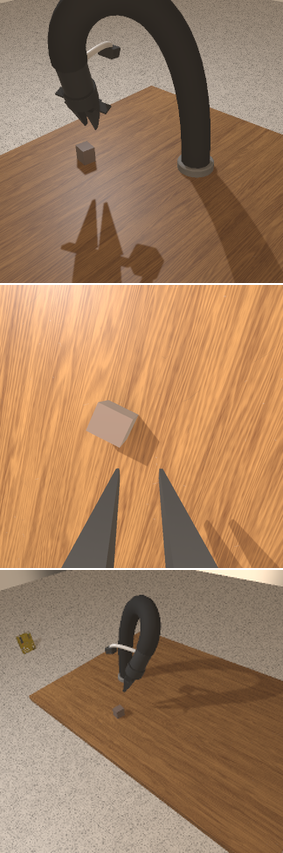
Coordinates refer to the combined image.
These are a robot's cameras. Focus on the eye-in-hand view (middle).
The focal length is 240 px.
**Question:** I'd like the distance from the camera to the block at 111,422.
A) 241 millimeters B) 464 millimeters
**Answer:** A

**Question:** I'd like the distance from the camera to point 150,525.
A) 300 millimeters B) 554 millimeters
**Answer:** A

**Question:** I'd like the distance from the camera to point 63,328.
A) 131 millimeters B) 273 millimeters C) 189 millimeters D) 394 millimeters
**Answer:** B

